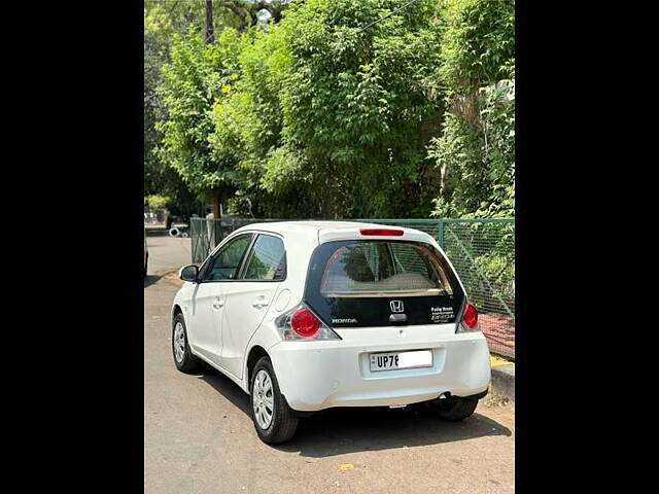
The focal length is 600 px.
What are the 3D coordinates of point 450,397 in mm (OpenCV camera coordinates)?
(976, 1217, 4801)

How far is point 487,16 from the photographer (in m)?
7.70

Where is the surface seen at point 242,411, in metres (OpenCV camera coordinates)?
(-0.75, 1.42, 5.15)

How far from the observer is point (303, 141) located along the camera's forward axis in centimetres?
1046

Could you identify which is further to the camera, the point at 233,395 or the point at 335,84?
the point at 335,84

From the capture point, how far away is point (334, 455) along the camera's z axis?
4.20 m

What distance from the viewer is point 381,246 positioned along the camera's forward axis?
4.63m

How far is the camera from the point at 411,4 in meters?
9.89

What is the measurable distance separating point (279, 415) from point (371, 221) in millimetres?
4620

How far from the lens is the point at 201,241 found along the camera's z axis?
17.7m

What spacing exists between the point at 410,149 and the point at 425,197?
1015 millimetres

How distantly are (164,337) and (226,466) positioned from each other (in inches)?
181

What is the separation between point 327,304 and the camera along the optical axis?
420cm

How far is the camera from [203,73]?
1680 centimetres

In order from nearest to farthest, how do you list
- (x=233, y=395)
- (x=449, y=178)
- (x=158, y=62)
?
(x=233, y=395), (x=449, y=178), (x=158, y=62)

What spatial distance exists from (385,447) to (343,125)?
6167 millimetres

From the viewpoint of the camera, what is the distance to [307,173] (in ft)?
37.5

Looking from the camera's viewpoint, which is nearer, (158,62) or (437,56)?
(437,56)

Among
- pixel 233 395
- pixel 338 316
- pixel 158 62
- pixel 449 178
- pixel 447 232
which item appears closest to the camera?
pixel 338 316

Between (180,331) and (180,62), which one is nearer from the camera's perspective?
(180,331)

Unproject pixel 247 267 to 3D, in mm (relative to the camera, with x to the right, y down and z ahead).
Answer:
(-709, 174, 5156)

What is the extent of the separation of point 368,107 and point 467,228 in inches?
121

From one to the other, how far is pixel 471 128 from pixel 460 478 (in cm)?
575
